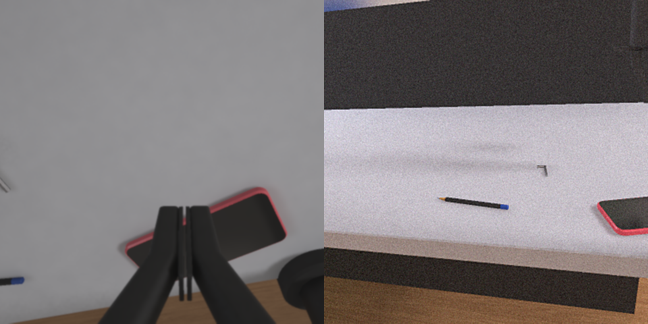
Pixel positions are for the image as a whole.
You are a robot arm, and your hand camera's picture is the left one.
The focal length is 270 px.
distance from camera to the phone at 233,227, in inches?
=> Approx. 10.1 in
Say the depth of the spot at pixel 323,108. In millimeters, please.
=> Approx. 200 mm
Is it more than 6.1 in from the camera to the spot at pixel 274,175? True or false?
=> True
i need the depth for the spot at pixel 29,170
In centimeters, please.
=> Approx. 23.6 cm
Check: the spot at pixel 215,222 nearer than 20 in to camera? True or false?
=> True
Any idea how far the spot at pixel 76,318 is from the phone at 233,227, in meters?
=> Approx. 2.108 m
